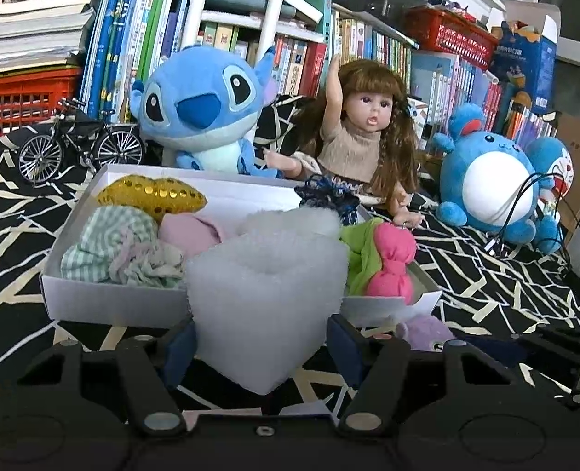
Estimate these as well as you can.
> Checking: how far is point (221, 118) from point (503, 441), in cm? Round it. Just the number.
37
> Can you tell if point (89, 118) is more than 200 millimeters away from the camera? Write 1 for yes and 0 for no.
1
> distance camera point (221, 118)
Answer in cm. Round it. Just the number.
35
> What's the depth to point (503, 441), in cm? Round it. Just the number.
5
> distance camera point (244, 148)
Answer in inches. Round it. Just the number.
16
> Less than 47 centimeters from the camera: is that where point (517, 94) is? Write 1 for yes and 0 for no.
0
